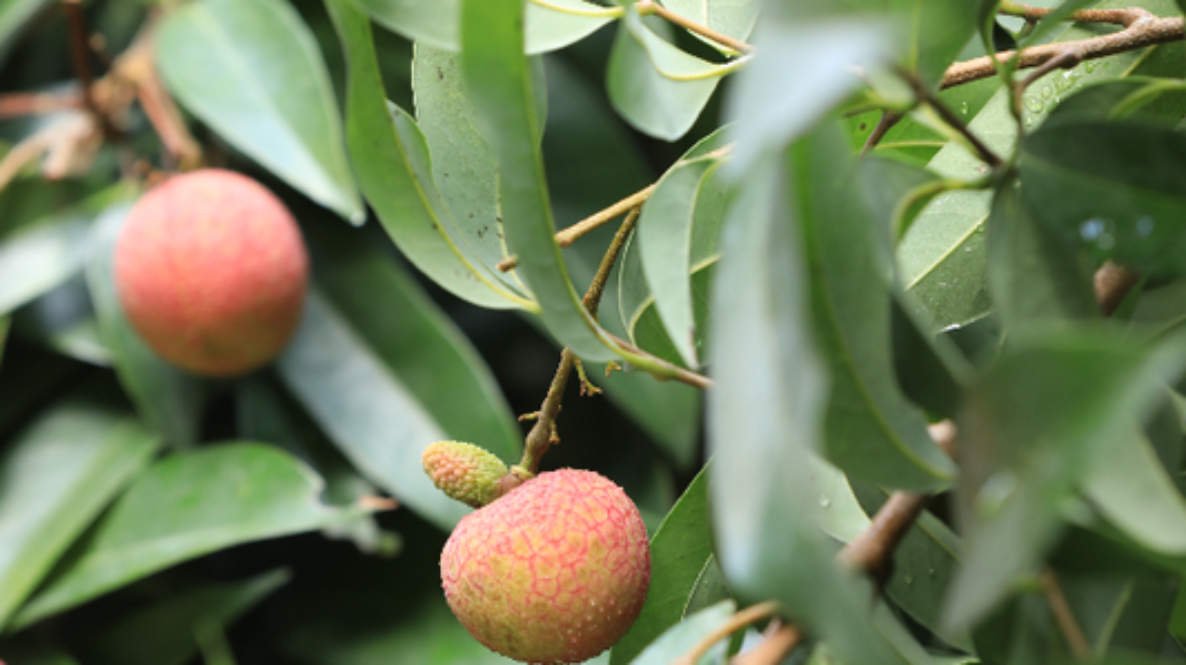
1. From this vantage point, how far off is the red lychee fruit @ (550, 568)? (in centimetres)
Depth: 25.1 centimetres.
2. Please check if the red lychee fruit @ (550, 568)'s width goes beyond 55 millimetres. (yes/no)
No.
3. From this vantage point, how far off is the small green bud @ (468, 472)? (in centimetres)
26.9 centimetres.
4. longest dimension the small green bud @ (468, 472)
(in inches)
Roughly 0.7 inches at its longest.
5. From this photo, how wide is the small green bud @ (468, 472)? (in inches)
0.4 inches, roughly.
